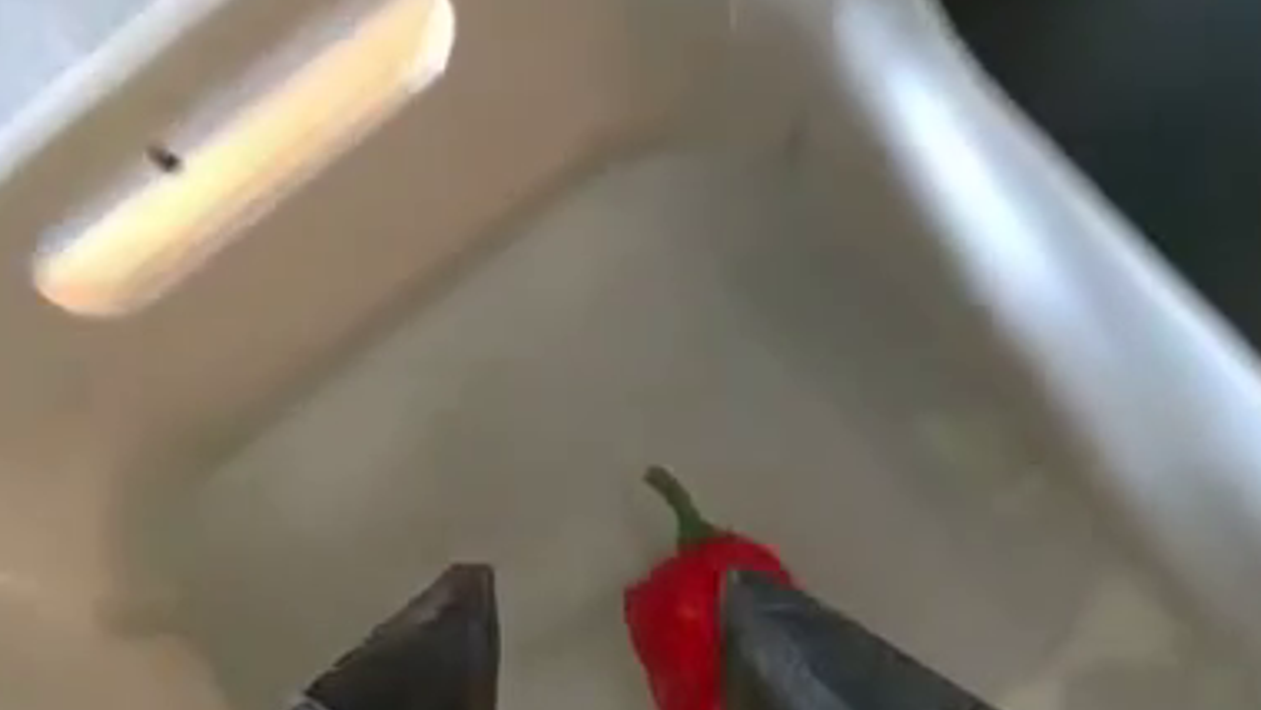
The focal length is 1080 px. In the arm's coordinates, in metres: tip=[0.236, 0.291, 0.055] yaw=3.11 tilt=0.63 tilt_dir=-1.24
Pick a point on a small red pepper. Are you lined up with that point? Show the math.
Small red pepper: pixel (688, 671)
Going straight down, the gripper lands at: (669, 639)
Offset right in the image: about 0.003 m
Offset up in the image: about -0.004 m
Image right, in the arm's axes = (cos(yaw), sin(yaw)) = (cos(3.11), sin(3.11)) = (-1.000, 0.032)
Image up, in the arm's axes = (-sin(yaw), cos(yaw)) = (-0.032, -1.000)
Move = offset right * image right + offset up * image up = 0.003 * (-1.000, 0.032) + (-0.004) * (-0.032, -1.000) = (-0.003, 0.004) m
Target = tip + move = (0.236, 0.291) + (-0.003, 0.004) = (0.233, 0.295) m
Distance to move = sqrt((-0.003)^2 + 0.004^2) = 0.005 m
Lined up (within 0.02 m)? 0.005 < 0.02, so yes
